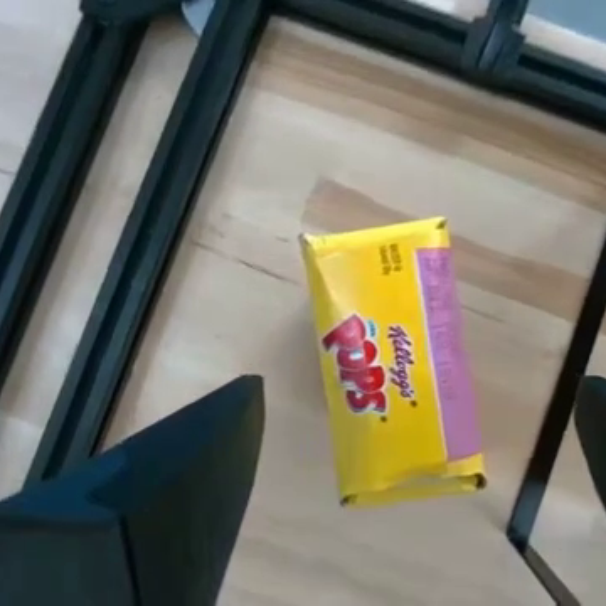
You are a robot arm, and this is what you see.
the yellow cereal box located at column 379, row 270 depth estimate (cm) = 14.5
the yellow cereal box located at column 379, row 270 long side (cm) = 7.2
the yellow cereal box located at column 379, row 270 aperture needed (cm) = 3.8
